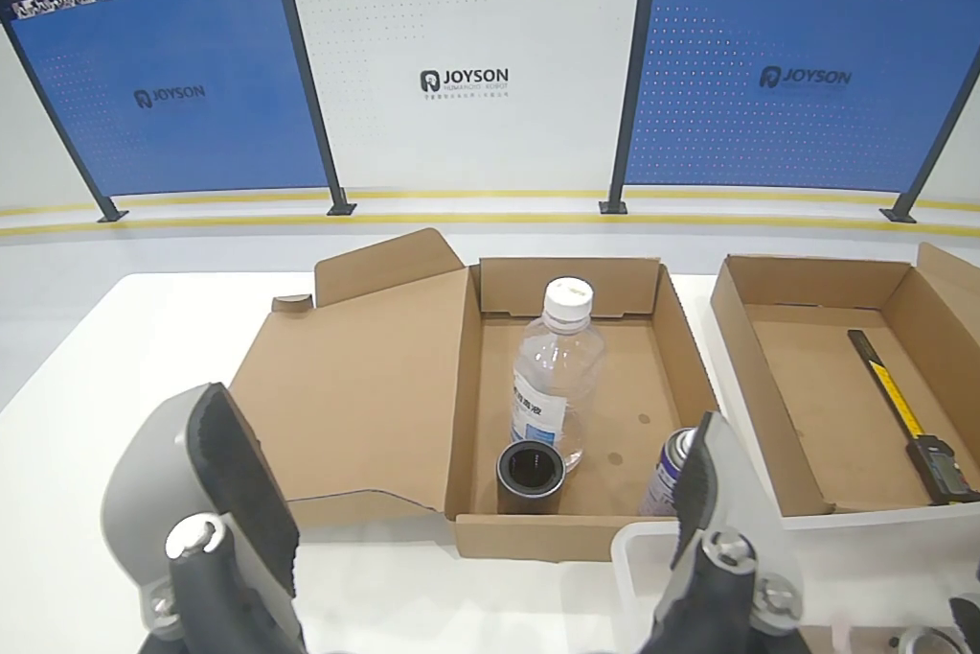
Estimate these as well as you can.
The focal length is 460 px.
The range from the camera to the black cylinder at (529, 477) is 14 inches.
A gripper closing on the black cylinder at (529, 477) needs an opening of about 2 inches.
